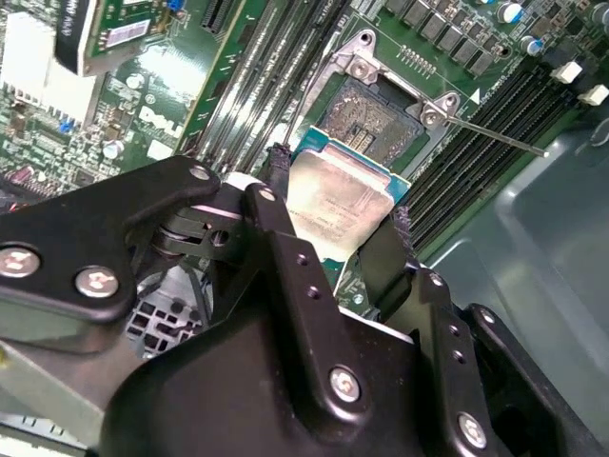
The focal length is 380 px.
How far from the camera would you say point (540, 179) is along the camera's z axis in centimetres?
21.1

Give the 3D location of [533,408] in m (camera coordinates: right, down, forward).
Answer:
(0.053, 0.042, 0.087)

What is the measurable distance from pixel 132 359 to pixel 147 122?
0.183m

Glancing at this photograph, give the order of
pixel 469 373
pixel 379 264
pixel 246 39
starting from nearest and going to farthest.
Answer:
pixel 469 373 → pixel 379 264 → pixel 246 39

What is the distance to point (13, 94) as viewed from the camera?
0.210 meters

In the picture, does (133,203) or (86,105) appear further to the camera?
(86,105)

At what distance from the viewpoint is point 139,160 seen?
0.230 meters

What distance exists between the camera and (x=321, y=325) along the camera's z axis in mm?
70

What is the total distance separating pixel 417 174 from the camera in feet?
0.735

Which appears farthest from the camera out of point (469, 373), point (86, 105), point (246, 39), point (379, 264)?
point (86, 105)

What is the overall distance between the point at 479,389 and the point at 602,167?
0.530ft

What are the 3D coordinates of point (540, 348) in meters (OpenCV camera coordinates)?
(0.103, 0.053, 0.162)

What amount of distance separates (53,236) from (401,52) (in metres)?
0.177

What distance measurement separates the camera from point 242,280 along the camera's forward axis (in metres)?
0.094

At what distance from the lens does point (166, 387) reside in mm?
54

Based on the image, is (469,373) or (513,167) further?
(513,167)

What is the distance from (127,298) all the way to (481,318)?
9.6 cm

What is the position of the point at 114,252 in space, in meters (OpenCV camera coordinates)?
(-0.034, 0.005, 0.068)

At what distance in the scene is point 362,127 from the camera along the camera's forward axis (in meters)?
0.208

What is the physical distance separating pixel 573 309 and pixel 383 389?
0.129 m

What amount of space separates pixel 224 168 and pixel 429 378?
0.177 meters

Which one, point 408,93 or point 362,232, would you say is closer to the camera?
point 362,232

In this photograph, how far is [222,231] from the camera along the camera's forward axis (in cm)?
10.6
